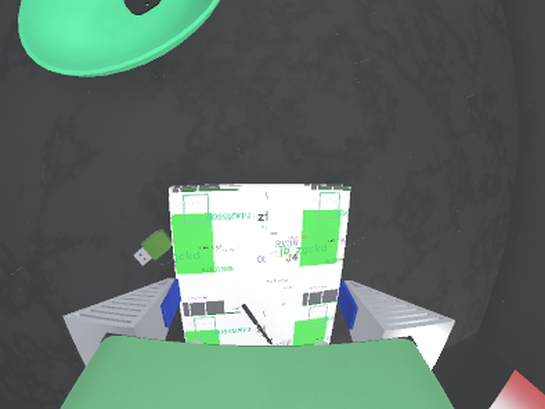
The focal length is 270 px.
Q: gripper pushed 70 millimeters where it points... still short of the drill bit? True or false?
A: True.
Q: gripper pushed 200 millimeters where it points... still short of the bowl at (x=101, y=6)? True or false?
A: False.
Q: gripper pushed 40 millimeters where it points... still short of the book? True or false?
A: True.
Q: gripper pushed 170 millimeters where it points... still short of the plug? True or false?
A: False.
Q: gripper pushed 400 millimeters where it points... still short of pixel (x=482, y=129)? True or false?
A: False.
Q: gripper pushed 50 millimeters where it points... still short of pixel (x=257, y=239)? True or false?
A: True.
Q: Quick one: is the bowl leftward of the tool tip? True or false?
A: True.
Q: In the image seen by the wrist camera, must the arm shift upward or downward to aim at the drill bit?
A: Down.
